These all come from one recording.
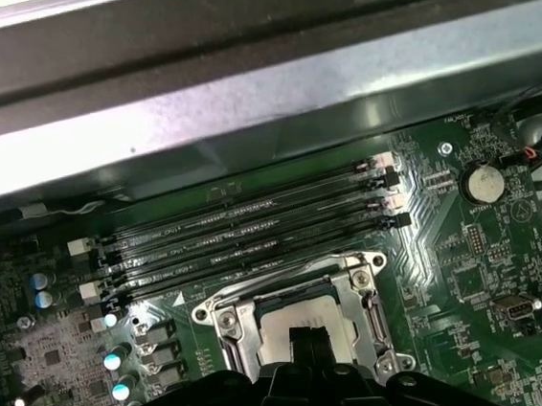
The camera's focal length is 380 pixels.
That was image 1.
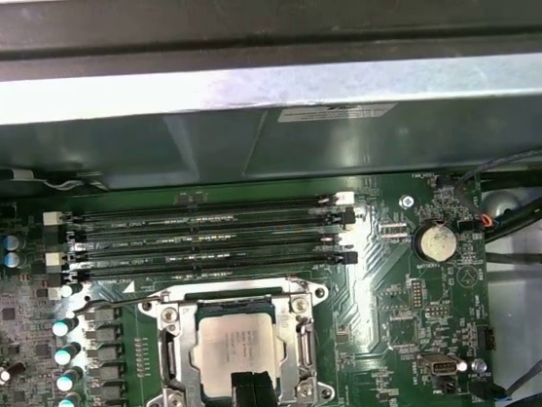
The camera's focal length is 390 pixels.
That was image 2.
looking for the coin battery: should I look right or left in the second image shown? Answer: right
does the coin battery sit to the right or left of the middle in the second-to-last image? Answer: right
